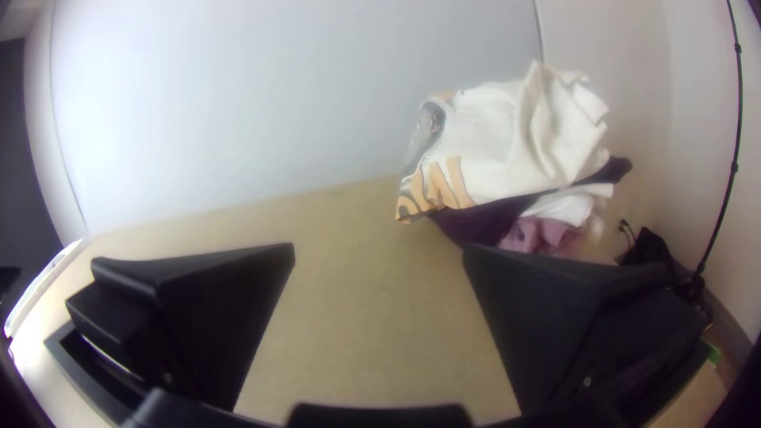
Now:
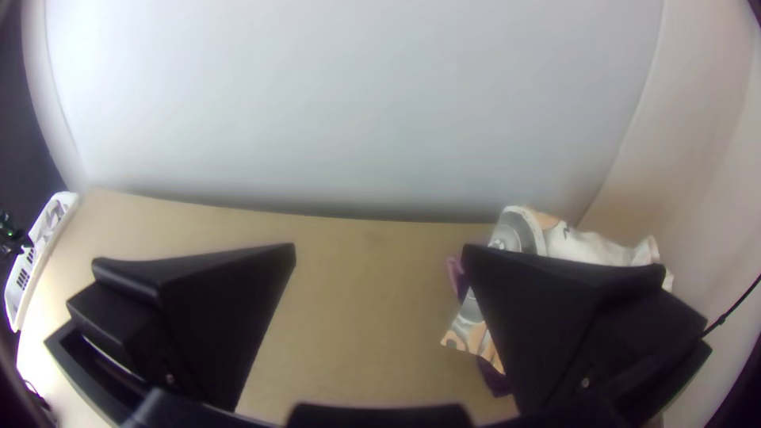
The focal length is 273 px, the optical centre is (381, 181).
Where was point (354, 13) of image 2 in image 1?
[292, 40]
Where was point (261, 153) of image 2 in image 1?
[243, 167]
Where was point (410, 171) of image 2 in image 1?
[364, 153]
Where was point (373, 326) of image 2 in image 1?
[337, 237]
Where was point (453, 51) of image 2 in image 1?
[365, 47]
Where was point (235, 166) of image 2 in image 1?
[224, 186]
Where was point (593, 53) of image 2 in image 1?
[474, 13]
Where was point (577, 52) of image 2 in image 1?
[460, 17]
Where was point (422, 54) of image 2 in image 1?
[343, 55]
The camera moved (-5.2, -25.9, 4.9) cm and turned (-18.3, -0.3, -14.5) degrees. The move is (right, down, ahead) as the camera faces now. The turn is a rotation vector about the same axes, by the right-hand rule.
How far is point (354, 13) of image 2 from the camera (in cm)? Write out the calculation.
In image 1: (292, 40)
Lens distortion: too large to triangulate
Depth ≈ 36.3 cm
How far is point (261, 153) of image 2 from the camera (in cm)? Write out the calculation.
In image 1: (243, 167)
Lens distortion: too large to triangulate
Depth ≈ 53.0 cm
